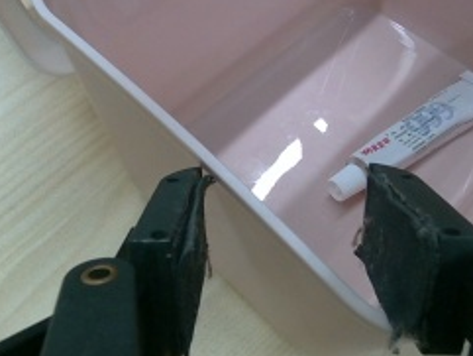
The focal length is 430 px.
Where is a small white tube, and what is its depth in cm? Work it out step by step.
Pixel: (472, 99)
Edges: (406, 118), (426, 152)
Apparent span = √((426 − 406)² + (152 − 118)²) = 39 px
True span ≈ 2.1 cm
Depth = focal length × true span ÷ apparent span = 430 × 2.1 ÷ 39 = 23.2 cm
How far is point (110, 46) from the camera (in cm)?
16.9
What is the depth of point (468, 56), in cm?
26.4
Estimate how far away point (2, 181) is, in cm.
23.1
